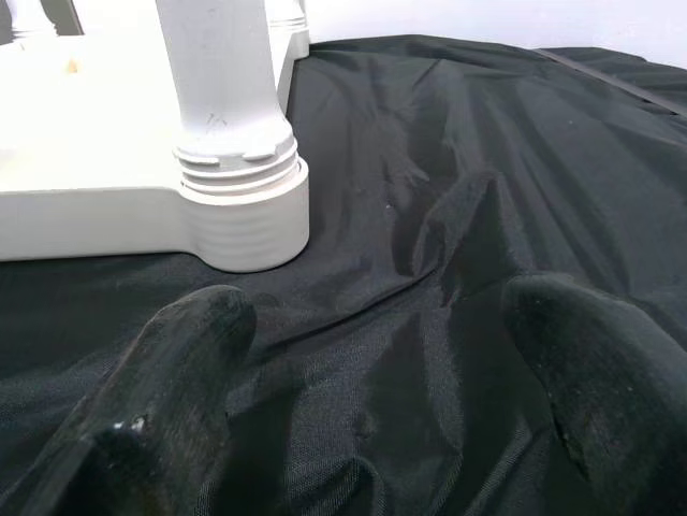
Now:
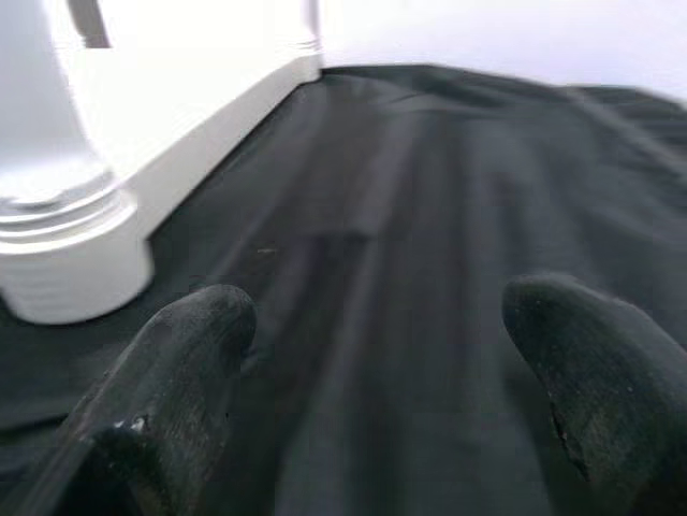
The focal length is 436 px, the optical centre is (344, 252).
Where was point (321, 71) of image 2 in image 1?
[309, 47]
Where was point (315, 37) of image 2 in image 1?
[302, 13]
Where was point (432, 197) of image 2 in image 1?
[491, 155]
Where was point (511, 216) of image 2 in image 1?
[569, 166]
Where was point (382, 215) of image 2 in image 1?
[459, 172]
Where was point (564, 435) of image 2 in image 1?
on the gripper
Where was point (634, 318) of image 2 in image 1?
on the gripper
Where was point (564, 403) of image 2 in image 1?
on the gripper
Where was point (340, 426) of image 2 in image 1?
hidden
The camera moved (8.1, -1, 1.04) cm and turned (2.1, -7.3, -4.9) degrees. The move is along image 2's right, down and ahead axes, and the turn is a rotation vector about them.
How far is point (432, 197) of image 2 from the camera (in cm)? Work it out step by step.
Match in image 1: (491, 155)
Lens distortion: small
With the camera's turn undone = (491, 155) rotated by (-2.1, 7.3, 4.9) degrees = (562, 183)
Disparity in x = 562 − 432 = 130 px
Pixels from centre = 562 − 344 = 218 px
Depth = (focal length × move right − pixels from centre × move ahead) / disparity = (436 × 8.1 − 218 × 1.04) / 130 = (3531.6 − 226.72) / 130 = 3304.88 / 130 = 25.4 cm
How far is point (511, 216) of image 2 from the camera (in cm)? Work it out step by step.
Match in image 1: (569, 166)
Lens distortion: small
With the camera's turn undone = (569, 166) rotated by (-2.1, 7.3, 4.9) degrees = (650, 200)
Disparity in x = 650 − 511 = 139 px
Pixels from centre = 650 − 344 = 306 px
Depth = (focal length × move right − pixels from centre × move ahead) / disparity = (436 × 8.1 − 306 × 1.04) / 139 = (3531.6 − 318.24) / 139 = 3213.36 / 139 = 23.1 cm
